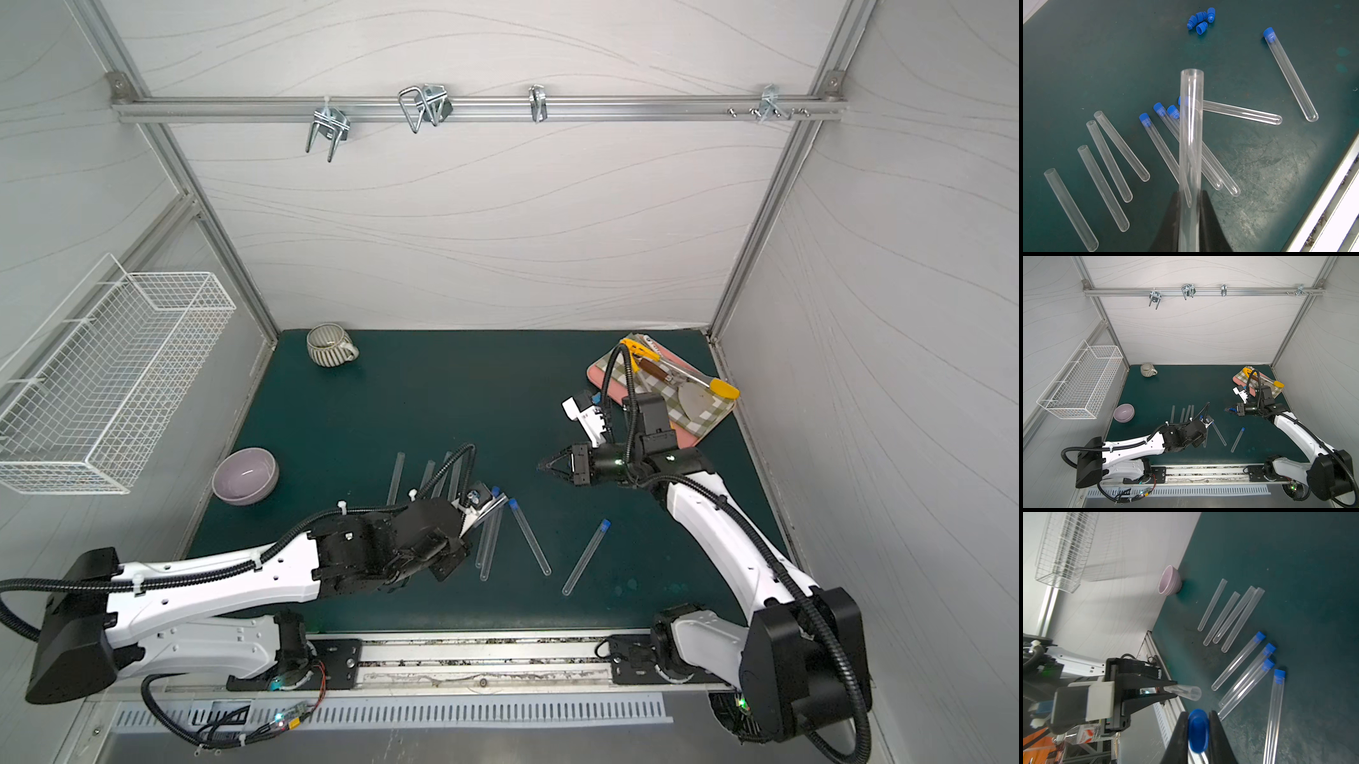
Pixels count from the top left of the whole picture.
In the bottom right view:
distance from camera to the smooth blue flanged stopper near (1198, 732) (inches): 3.2
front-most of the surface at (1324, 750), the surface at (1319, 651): surface at (1324, 750)
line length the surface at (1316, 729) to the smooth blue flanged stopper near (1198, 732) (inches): 8.0
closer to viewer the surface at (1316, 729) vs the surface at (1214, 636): surface at (1316, 729)
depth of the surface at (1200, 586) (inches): 19.7
